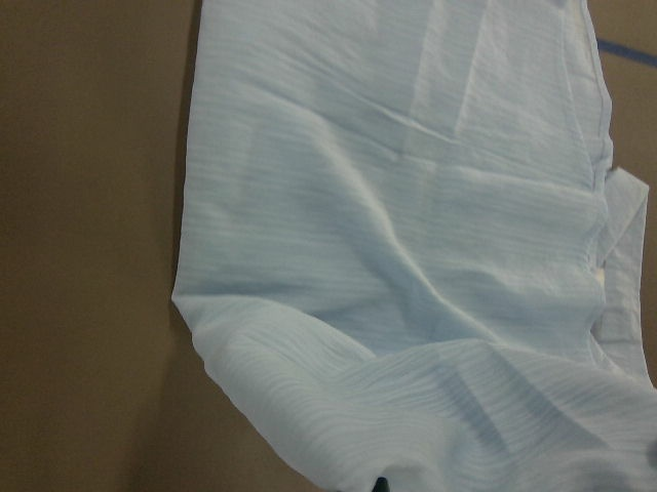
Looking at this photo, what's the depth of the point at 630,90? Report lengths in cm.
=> Around 42.0 cm.
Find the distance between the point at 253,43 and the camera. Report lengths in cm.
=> Around 32.6 cm.
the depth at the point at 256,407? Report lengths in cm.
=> Around 22.6 cm.
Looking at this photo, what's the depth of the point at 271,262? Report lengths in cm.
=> Around 32.4 cm.
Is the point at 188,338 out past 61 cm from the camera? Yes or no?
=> No.
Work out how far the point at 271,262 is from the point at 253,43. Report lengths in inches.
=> Around 5.9 in.
